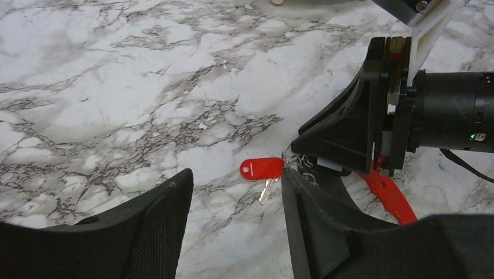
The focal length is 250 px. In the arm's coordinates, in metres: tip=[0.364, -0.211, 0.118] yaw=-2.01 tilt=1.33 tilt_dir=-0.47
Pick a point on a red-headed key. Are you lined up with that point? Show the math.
Red-headed key: pixel (261, 168)
Going straight down, the gripper lands at: (223, 209)
Error right in the image: about 0.036 m
Error up in the image: about 0.040 m
Image right, in the arm's axes = (cos(yaw), sin(yaw)) = (cos(-2.01), sin(-2.01)) = (-0.425, -0.905)
Image up, in the arm's axes = (-sin(yaw), cos(yaw)) = (0.905, -0.425)
Move = error right * image right + error up * image up = 0.036 * (-0.425, -0.905) + 0.040 * (0.905, -0.425) = (0.021, -0.050) m
New position = tip + move = (0.364, -0.211) + (0.021, -0.050) = (0.385, -0.261) m
Distance to move = sqrt(0.021^2 + (-0.050)^2) = 0.054 m
Lined up (within 0.02 m)? 0.054 >= 0.02, so no
